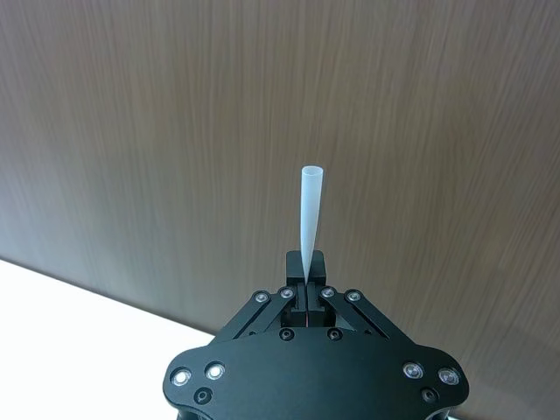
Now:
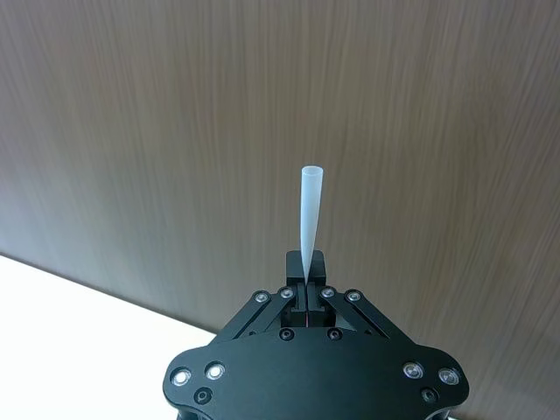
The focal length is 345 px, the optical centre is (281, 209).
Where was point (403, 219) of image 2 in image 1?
[388, 221]
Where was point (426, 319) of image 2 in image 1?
[408, 316]
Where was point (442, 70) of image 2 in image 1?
[425, 83]
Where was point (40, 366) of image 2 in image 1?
[26, 366]
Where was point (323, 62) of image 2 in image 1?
[315, 72]
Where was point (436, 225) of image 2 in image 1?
[418, 227]
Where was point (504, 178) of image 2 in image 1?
[480, 184]
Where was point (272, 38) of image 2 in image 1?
[267, 48]
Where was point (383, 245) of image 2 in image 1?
[369, 245]
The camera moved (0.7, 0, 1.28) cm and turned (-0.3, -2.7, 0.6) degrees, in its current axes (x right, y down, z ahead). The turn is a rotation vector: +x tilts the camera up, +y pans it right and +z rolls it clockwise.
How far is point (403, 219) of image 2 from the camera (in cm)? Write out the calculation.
Same point in image 1: (388, 221)
Lens distortion: small
Corrected for the turn = (388, 221) rotated by (0.3, 2.7, -0.6) degrees = (406, 218)
Parallax in x = 406 - 403 = 3 px, too small to triangulate
Depth by eye ≈ 27.1 cm
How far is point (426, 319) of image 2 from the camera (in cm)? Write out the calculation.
Same point in image 1: (408, 316)
Lens distortion: small
Corrected for the turn = (408, 316) rotated by (0.3, 2.7, -0.6) degrees = (428, 315)
Parallax in y = 315 - 319 = -4 px, too small to triangulate
Depth by eye ≈ 30.5 cm
